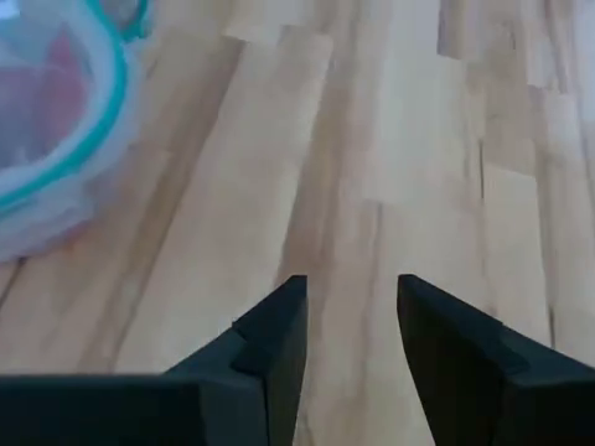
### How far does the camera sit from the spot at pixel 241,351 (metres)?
Approximately 0.065 m

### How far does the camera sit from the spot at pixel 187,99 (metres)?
Approximately 0.288 m

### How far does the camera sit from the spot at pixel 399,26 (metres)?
Approximately 0.362 m

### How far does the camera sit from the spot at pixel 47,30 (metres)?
Approximately 0.205 m

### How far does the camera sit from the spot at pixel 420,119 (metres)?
Approximately 0.313 m

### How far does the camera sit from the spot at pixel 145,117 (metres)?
Approximately 0.276 m

